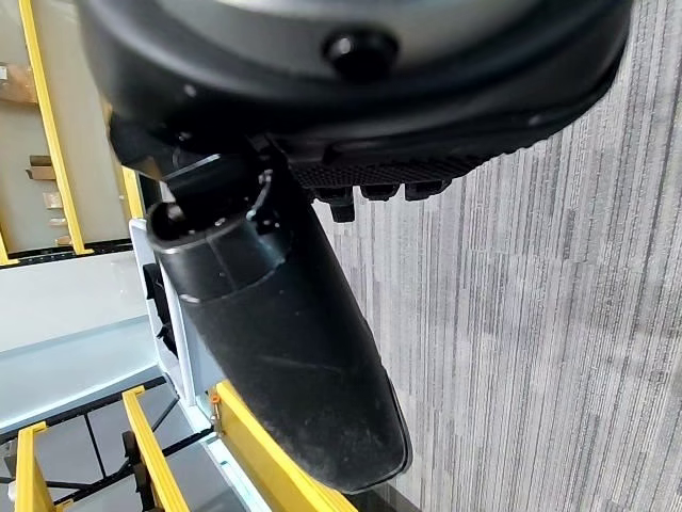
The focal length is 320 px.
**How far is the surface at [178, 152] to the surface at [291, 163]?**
~0.02 m

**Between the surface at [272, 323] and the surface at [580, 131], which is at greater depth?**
Probably the surface at [580, 131].

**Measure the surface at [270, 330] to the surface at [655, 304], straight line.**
Roughly 0.61 m in a straight line.

